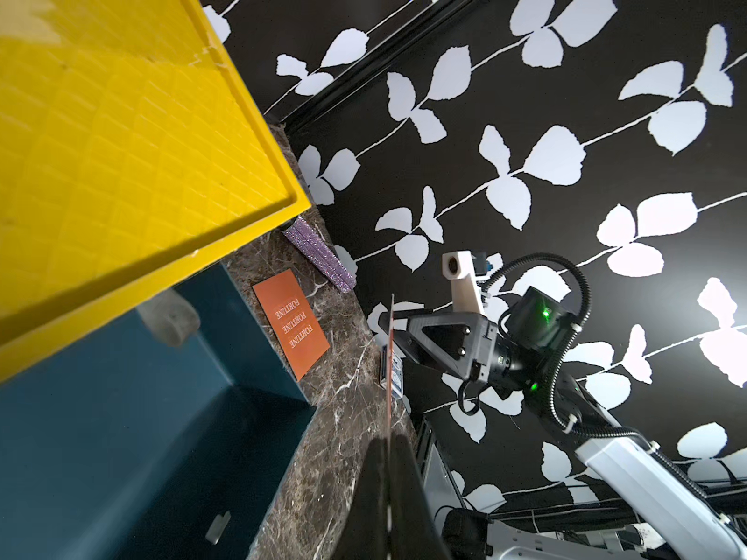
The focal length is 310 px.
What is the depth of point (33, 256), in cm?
7.7
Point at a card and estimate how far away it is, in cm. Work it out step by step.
Location: (280, 294)
Edge pixels: (271, 278), (314, 363)
Span in pixels = √((314 - 271)² + (363 - 278)²) = 95 px
Real span ≈ 14.0 cm
Distance from the camera = focal length · real span / span in pixels = 310 · 14.0 / 95 = 45.7 cm
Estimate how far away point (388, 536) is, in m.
0.064
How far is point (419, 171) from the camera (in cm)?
68.4
